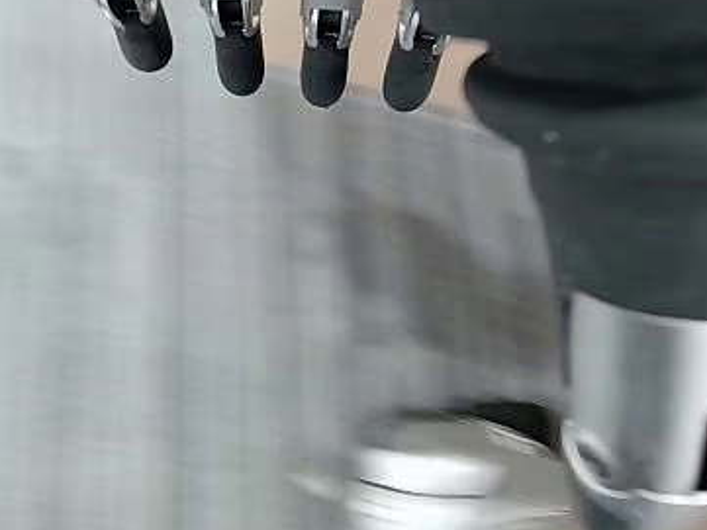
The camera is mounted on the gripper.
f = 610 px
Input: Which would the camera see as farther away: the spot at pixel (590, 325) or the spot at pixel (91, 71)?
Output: It's the spot at pixel (91, 71).
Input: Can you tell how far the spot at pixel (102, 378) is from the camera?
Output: It's roughly 0.65 m from the lens.
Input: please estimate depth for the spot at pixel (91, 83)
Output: Its depth is about 0.73 m.
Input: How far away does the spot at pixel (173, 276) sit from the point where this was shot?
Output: 0.68 m or so.
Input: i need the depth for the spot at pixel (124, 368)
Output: 0.66 m or so.
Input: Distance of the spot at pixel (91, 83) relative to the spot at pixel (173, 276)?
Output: I'd say 0.27 m.
